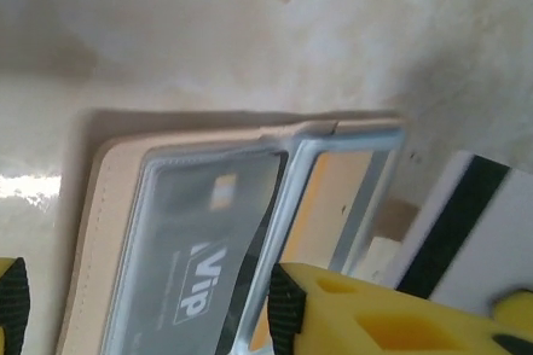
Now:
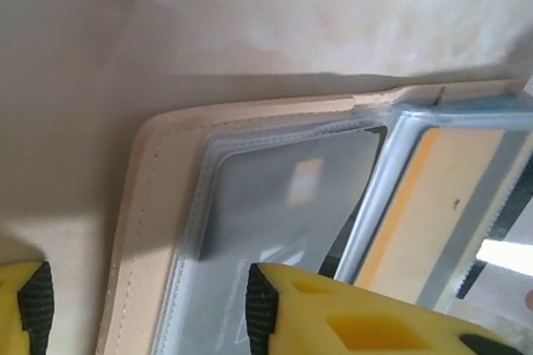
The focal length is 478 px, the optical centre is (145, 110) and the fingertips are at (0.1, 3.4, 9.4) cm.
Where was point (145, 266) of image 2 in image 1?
[101, 254]
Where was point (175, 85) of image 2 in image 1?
[125, 117]
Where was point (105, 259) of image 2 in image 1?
[70, 248]
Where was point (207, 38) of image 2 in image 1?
[148, 84]
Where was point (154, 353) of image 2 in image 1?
[108, 328]
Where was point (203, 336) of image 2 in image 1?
[147, 315]
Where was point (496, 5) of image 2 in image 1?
[374, 61]
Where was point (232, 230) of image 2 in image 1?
[167, 228]
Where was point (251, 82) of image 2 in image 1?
[183, 116]
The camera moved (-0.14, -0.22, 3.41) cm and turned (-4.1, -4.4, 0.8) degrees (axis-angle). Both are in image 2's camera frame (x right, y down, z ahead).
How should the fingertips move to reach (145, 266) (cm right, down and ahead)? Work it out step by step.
Same point in image 1: (101, 254)
Lens distortion: small
With the camera's turn undone = (101, 254) rotated by (4.1, 4.4, -0.8) degrees = (140, 217)
Disparity in y = 217 - 266 = -49 px
Pixels from centre = 217 - 110 = 107 px
Depth = (focal length · move down - pixels from centre · move ahead) / disparity = (478 · (-0.22) - 107 · 3.41) / (-49) = (-105.16 - 364.87) / (-49) = -470.03 / (-49) = 9.6 cm
Right of the camera = (x - centre x) · depth / focal length = (145 - 145) · 9.6 / 478 = 0.0 cm
Down from the camera = (y - centre y) · depth / focal length = (266 - 110) · 9.6 / 478 = 3.1 cm
From the fingertips = (right, down, depth) - fingertips = (0.0, 3.1, 9.6) - (0.1, 3.4, 9.4) = (-0.1, -0.3, 0.2) cm
If I closed now, would that point be between the fingertips? yes
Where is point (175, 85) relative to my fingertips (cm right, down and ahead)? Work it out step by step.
Same point in image 1: (125, 117)
Lens distortion: small
With the camera's turn undone = (125, 117) rotated by (4.1, 4.4, -0.8) degrees = (162, 83)
Disparity in x = 162 - 175 = -13 px
Pixels from centre = 162 - 145 = 17 px
Depth = (focal length · move right - pixels from centre · move ahead) / disparity = (478 · (-0.14) - 17 · 3.41) / (-13) = (-66.92 - 57.97) / (-13) = -124.89 / (-13) = 9.6 cm
Right of the camera = (x - centre x) · depth / focal length = (175 - 145) · 9.6 / 478 = 0.6 cm
Down from the camera = (y - centre y) · depth / focal length = (85 - 110) · 9.6 / 478 = -0.5 cm
From the fingertips = (right, down, depth) - fingertips = (0.6, -0.5, 9.6) - (0.1, 3.4, 9.4) = (0.5, -3.9, 0.2) cm
If I closed now, would that point be between the fingertips? no
